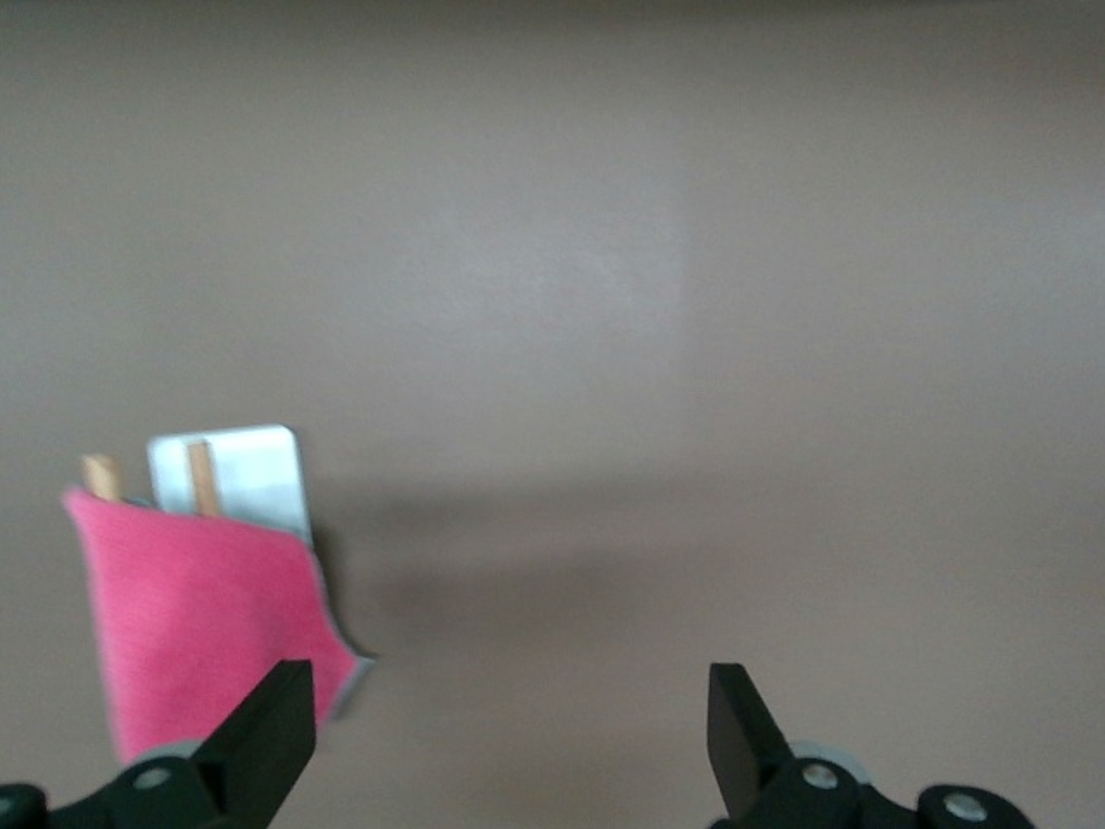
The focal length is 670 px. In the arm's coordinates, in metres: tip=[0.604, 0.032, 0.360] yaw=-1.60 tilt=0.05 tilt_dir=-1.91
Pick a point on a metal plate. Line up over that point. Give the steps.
Metal plate: pixel (259, 475)
Going straight down, the gripper lands at: (523, 454)
Gap right in the picture ~ -0.200 m
Gap up in the picture ~ -0.009 m
Picture right, in the arm's axes = (cos(yaw), sin(yaw)) = (cos(-1.60), sin(-1.60)) = (-0.029, -1.000)
Picture up, in the arm's axes = (-sin(yaw), cos(yaw)) = (1.000, -0.029)
Move = gap right * picture right + gap up * picture up = -0.200 * (-0.029, -1.000) + (-0.009) * (1.000, -0.029) = (-0.003, 0.200) m
New position = tip + move = (0.604, 0.032) + (-0.003, 0.200) = (0.601, 0.232) m
Distance to move = sqrt((-0.003)**2 + 0.200**2) = 0.200 m
Lined up to begin with (within 0.02 m)? 0.200 >= 0.02, so no
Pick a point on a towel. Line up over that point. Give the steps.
Towel: pixel (201, 600)
Going straight down, the gripper lands at: (523, 454)
Gap right in the picture ~ -0.201 m
Gap up in the picture ~ -0.068 m
Picture right, in the arm's axes = (cos(yaw), sin(yaw)) = (cos(-1.60), sin(-1.60)) = (-0.029, -1.000)
Picture up, in the arm's axes = (-sin(yaw), cos(yaw)) = (1.000, -0.029)
Move = gap right * picture right + gap up * picture up = -0.201 * (-0.029, -1.000) + (-0.068) * (1.000, -0.029) = (-0.062, 0.203) m
New position = tip + move = (0.604, 0.032) + (-0.062, 0.203) = (0.542, 0.235) m
Distance to move = sqrt((-0.062)**2 + 0.203**2) = 0.212 m
Lined up to begin with (within 0.02 m)? 0.212 >= 0.02, so no
